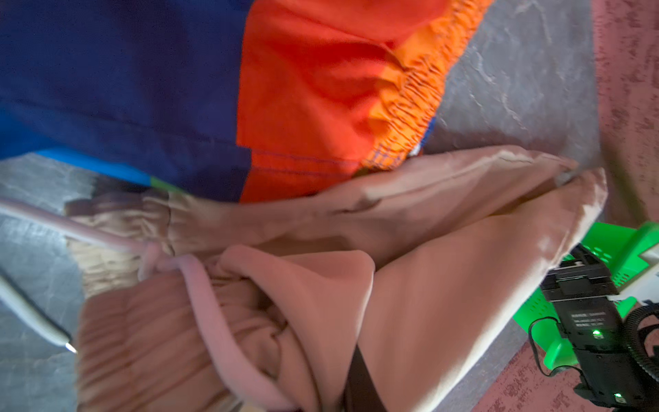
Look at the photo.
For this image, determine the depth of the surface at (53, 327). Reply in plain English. About 140 mm.
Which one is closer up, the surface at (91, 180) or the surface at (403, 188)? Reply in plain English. The surface at (91, 180) sits closer.
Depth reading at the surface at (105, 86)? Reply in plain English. Close to 69 mm.
